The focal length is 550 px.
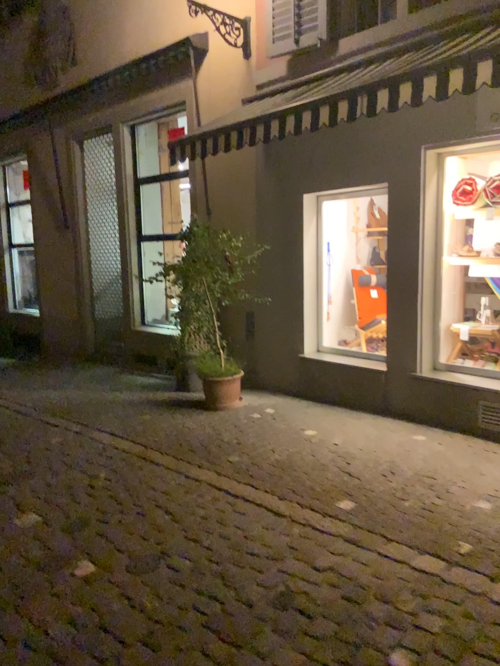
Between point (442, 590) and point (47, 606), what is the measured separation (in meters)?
1.89

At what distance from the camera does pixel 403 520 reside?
3.34m

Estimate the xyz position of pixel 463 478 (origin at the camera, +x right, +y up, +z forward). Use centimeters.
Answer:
(148, -106, 383)

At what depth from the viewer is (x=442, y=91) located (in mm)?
3266

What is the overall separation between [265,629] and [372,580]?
0.65 m

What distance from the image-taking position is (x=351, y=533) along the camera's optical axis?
3234 mm

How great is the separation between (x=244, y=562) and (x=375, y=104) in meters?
2.93

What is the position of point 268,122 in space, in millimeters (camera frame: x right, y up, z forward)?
(154, 1623, 4422)

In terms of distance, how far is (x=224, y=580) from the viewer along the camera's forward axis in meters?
2.83

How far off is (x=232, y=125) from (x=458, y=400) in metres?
3.07

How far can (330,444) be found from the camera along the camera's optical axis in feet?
15.3

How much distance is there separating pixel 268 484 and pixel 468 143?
10.3ft

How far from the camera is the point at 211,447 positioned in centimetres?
482

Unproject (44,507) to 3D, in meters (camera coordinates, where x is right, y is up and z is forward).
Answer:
(-1.39, -1.24, 3.77)

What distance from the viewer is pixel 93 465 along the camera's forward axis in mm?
4516

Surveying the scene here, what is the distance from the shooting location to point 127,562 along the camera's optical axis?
3041 mm

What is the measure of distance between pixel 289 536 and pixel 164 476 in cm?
135

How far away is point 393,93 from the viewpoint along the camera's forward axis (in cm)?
355
